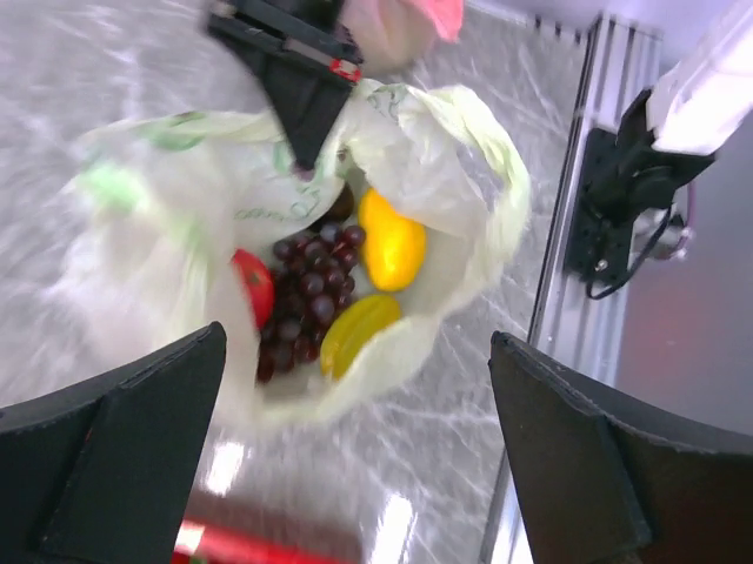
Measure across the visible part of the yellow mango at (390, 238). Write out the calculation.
Real span ≈ 6.0 cm
Edge pixels: (365, 241), (426, 235)
Span in pixels = √((426 − 365)² + (241 − 235)²) = 61 px
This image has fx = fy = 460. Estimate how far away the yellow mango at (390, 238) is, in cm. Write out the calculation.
Distance = focal length × real span ÷ span in pixels = 460 × 6.0 ÷ 61 = 45.2 cm
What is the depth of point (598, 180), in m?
0.506
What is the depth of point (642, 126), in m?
0.407
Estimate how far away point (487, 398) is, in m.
0.452
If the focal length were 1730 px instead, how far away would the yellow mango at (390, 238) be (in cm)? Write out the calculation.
Distance = focal length × real span ÷ span in pixels = 1730 × 6.0 ÷ 61 = 170.2 cm
